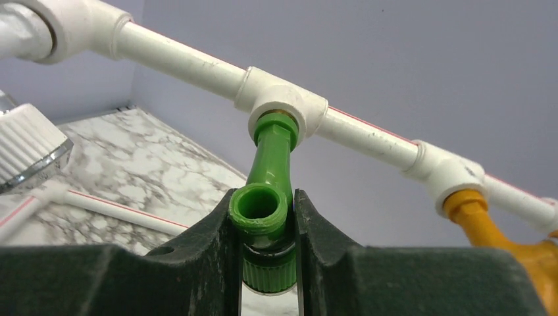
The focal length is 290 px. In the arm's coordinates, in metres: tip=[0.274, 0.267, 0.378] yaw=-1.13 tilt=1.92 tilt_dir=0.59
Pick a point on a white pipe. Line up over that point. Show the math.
White pipe: pixel (144, 46)
Spot straight below the gripper: (270, 195)
Offset right in the image ≈ -0.103 m
Offset up in the image ≈ 0.076 m
Image right, in the arm's axes = (cos(yaw), sin(yaw)) = (cos(-1.13), sin(-1.13)) = (0.427, -0.904)
Image up, in the arm's axes = (-sin(yaw), cos(yaw)) = (0.904, 0.427)
Move = offset right × image right + offset up × image up = -0.103 × (0.427, -0.904) + 0.076 × (0.904, 0.427) = (0.025, 0.126) m
Target = tip + move = (0.274, 0.267) + (0.025, 0.126) = (0.299, 0.393) m
Distance to move = √(0.025² + 0.126²) = 0.128 m
Lined up before moving (within 0.02 m)? 0.128 ≥ 0.02, so no
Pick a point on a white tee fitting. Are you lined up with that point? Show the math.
White tee fitting: pixel (446, 171)
Spot straight below the gripper: (270, 195)
Offset right in the image ≈ 0.130 m
Offset up in the image ≈ 0.065 m
Image right, in the arm's axes = (cos(yaw), sin(yaw)) = (cos(-1.13), sin(-1.13)) = (0.427, -0.904)
Image up, in the arm's axes = (-sin(yaw), cos(yaw)) = (0.904, 0.427)
Move = offset right × image right + offset up × image up = 0.130 × (0.427, -0.904) + 0.065 × (0.904, 0.427) = (0.114, -0.090) m
Target = tip + move = (0.274, 0.267) + (0.114, -0.090) = (0.388, 0.177) m
Distance to move = √(0.114² + (-0.090)²) = 0.145 m
Lined up (within 0.02 m)? 0.145 ≥ 0.02, so no
